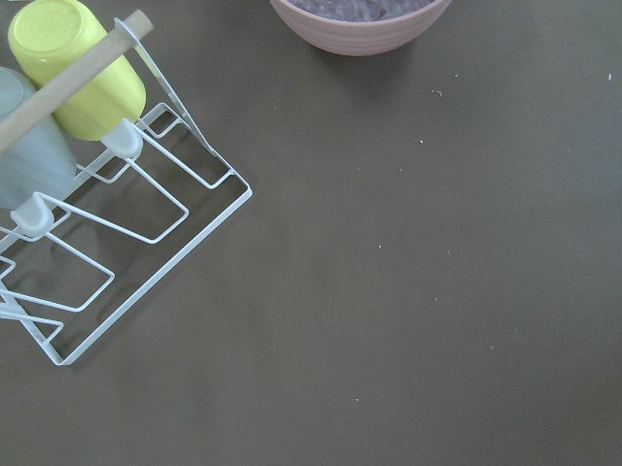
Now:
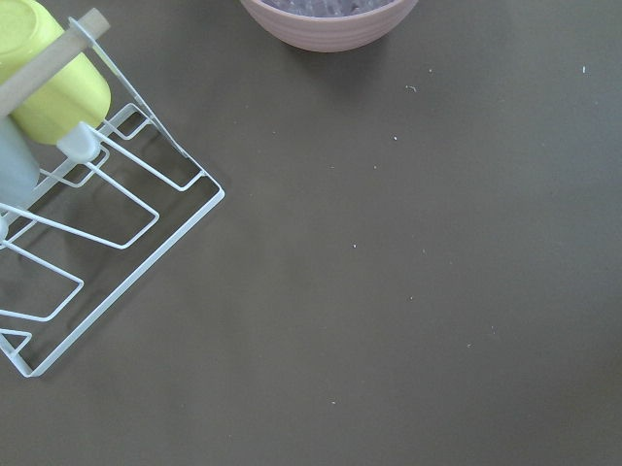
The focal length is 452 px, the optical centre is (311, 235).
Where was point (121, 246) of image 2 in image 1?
[152, 240]
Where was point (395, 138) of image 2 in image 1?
[421, 141]
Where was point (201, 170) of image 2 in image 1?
[230, 169]
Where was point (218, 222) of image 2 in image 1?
[245, 220]
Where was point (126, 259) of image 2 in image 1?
[156, 253]
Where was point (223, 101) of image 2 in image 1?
[251, 102]
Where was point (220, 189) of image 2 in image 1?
[248, 188]
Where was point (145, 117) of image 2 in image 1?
[175, 117]
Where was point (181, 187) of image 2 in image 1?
[210, 185]
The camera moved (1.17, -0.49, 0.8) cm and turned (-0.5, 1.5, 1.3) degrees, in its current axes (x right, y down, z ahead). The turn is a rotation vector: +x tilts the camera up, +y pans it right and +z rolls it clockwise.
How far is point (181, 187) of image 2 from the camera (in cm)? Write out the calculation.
Same point in image 1: (210, 185)
Lens distortion: small
Without the rotation = (210, 185) rotated by (0.5, -1.5, -1.3) degrees = (196, 183)
Disparity in x = 196 - 181 = 15 px
Pixels from centre = 196 - 311 = -115 px
Depth = (focal length × move right - pixels from centre × move ahead) / disparity = (452 × 1.17 - (-115) × 0.8) / 15 = (528.84 - (-92)) / 15 = 620.84 / 15 = 41.4 cm
